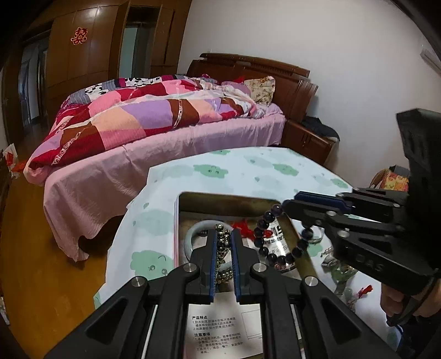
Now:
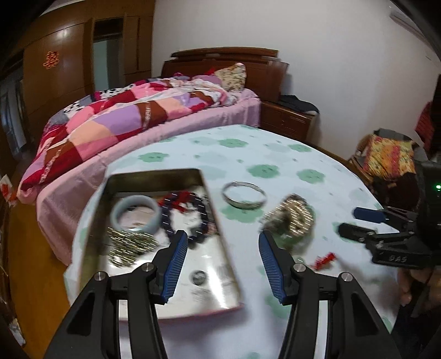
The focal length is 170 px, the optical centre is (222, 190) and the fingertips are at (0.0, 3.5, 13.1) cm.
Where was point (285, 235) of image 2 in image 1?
[344, 271]
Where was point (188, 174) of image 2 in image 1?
[265, 203]
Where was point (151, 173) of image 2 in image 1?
[229, 198]
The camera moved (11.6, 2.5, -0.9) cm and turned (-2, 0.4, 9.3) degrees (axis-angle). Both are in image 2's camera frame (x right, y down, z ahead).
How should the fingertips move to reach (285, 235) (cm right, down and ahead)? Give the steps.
Same point in image 1: (344, 271)
Lens distortion: too large to triangulate
Depth ≈ 19.6 cm
Right of the camera ≈ 7.8 cm
Down from the camera ≈ 5.6 cm
Offset = (right, down, depth) - fingertips = (7.8, 5.6, 19.6) - (0.0, 3.5, 13.1) = (7.8, 2.1, 6.5) cm
Between the fingers? no
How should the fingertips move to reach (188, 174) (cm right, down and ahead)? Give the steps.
Same point in image 1: (265, 203)
Lens distortion: small
Corrected for the turn = (265, 203) rotated by (2, -0.4, -9.3) degrees = (265, 190)
Parallax in x = 265 - 188 = 77 px
Pixels from centre = 265 - 222 = 43 px
Depth = (focal length * move right - pixels from centre * move ahead) / parallax = (170 * 11.6 - 43 * (-0.9)) / 77 = (1972 - (-38.7)) / 77 = 2010.7 / 77 = 26.1 cm
Right of the camera = (x - centre x) * depth / focal length = (188 - 222) * 26.1 / 170 = -5.2 cm
Down from the camera = (y - centre y) * depth / focal length = (174 - 190) * 26.1 / 170 = -2.5 cm
Offset = (right, down, depth) - fingertips = (-5.2, -2.5, 26.1) - (0.0, 3.5, 13.1) = (-5.2, -6.0, 13.0) cm
Between the fingers? no
